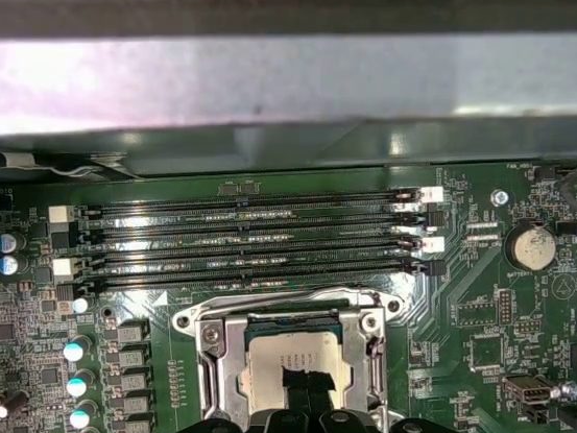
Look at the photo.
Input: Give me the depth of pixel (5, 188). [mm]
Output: Approx. 171 millimeters.
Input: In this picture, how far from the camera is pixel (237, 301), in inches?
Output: Approx. 7.1 inches.
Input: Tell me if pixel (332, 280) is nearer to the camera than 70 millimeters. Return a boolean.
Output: False
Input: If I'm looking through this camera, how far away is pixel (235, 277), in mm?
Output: Approx. 180 millimeters.
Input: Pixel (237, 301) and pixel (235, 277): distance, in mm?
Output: Approx. 11 millimeters.
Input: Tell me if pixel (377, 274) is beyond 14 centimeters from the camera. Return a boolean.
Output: True
